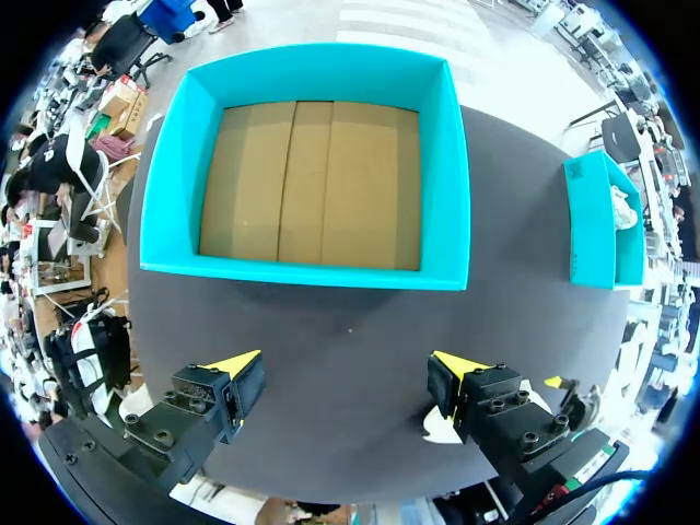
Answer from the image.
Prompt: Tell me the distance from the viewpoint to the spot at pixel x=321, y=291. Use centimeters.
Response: It's about 34.3 cm away.

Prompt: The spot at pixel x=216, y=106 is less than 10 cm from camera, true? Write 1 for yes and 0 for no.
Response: 0

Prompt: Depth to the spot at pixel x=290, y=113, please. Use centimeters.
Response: Estimated at 32.0 cm.

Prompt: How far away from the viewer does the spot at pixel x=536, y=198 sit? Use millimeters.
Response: I'd estimate 343 mm.

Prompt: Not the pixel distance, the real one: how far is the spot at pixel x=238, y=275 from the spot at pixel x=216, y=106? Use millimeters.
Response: I'd say 335 mm.

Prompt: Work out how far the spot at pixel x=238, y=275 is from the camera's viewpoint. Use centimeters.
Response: Looks like 20.1 cm.

